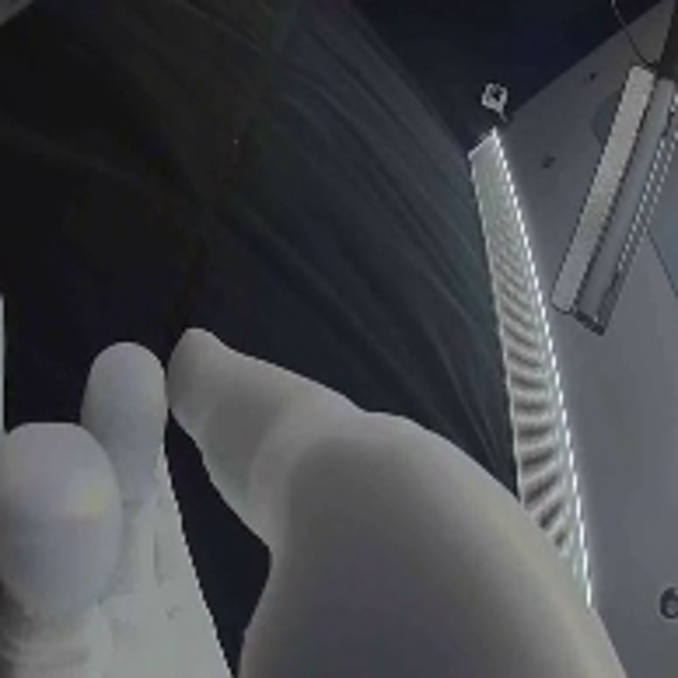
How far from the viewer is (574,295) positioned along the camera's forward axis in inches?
27.52

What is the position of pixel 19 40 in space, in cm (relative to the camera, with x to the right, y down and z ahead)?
(-59.3, -53.0, 77.5)

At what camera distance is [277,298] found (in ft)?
3.333

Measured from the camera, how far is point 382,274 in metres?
1.423

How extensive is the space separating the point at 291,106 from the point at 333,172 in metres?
0.209

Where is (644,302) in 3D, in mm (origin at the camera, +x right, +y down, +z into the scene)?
(1160, -179, 1660)

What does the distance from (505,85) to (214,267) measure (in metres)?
2.536

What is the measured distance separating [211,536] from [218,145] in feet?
2.437

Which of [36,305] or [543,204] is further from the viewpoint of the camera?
[543,204]

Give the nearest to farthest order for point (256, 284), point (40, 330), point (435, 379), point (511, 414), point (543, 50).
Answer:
point (40, 330)
point (256, 284)
point (435, 379)
point (511, 414)
point (543, 50)

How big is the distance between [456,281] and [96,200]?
1.439 m

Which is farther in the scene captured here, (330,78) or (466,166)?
(466,166)

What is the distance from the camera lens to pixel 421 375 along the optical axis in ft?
4.502

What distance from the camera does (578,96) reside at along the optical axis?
2.436 metres

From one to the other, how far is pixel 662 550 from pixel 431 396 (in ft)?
2.667

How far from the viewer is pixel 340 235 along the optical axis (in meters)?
1.325

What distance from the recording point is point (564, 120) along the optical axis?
2464mm

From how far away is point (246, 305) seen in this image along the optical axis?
3.071 feet

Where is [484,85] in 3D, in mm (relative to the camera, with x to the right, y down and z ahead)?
(893, -1274, 2824)

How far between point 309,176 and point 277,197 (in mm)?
190

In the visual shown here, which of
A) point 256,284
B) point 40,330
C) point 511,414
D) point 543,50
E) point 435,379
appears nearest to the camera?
point 40,330

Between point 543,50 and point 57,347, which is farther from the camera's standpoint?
point 543,50

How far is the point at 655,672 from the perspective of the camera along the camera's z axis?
3.434 ft
